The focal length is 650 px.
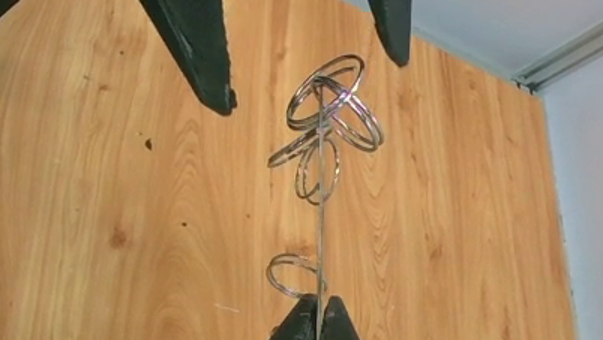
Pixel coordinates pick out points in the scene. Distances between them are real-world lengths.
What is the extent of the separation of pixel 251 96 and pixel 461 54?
1.316ft

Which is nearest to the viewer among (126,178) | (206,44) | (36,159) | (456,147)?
(206,44)

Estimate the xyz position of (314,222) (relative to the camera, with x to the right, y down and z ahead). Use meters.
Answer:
(0.014, 0.052, 0.623)

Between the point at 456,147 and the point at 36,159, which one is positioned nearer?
the point at 36,159

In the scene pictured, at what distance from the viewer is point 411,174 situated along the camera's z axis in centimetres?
72.7

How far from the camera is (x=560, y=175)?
0.903 metres

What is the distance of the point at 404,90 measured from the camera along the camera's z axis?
77.2 cm

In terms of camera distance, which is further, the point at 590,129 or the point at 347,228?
the point at 590,129

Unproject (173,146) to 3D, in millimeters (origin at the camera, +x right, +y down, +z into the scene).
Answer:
(-109, -19, 569)

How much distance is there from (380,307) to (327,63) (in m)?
0.271

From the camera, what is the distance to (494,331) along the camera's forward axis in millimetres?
705

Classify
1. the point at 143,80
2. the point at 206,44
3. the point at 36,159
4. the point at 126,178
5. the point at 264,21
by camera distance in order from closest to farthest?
the point at 206,44 < the point at 36,159 < the point at 126,178 < the point at 143,80 < the point at 264,21

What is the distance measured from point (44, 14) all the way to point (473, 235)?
0.498 m

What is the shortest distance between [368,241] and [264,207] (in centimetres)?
12.2

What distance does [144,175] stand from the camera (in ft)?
1.782

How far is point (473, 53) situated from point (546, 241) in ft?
0.952

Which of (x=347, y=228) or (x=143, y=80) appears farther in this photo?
(x=347, y=228)

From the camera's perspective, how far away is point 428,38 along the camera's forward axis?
2.913ft

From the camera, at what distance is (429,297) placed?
0.670 m

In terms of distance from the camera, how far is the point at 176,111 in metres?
0.585

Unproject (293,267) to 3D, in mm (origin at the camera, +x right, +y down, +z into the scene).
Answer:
(-6, 90, 591)

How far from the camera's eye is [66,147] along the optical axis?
1.694 ft

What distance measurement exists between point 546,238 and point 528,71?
10.99 inches
